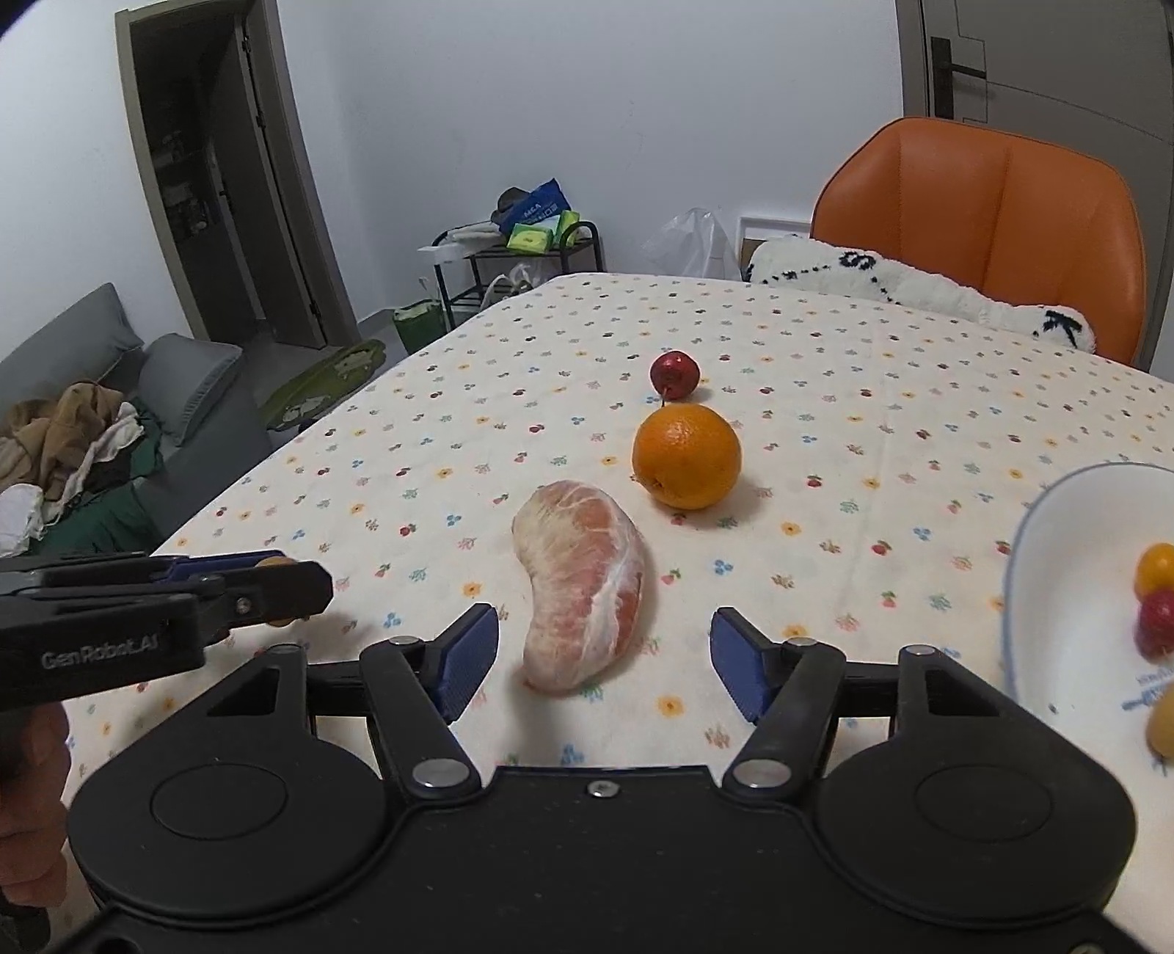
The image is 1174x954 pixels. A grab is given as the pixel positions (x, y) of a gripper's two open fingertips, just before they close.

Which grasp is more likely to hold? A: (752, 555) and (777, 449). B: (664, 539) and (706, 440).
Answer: B

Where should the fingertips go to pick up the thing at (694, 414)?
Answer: [[630, 440], [748, 538]]

